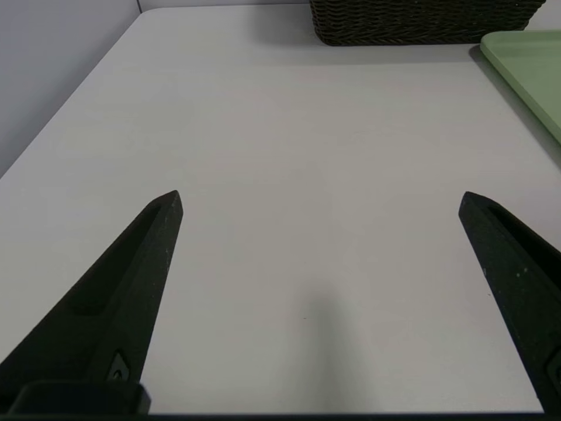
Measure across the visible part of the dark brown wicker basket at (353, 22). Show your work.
Physical span: about 23.8 cm
Opposite edges: (314, 22), (527, 22)
Apparent span = 527 - 314 = 213 px
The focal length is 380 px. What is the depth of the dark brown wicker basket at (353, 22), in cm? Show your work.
Depth = focal length * physical span / apparent span = 380 * 23.8 / 213 = 42.5 cm
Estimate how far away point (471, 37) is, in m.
0.424
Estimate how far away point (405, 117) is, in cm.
32.3
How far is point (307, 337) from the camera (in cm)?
18.5
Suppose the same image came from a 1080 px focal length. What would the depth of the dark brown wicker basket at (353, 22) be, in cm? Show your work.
Depth = focal length * physical span / apparent span = 1080 * 23.8 / 213 = 120.7 cm
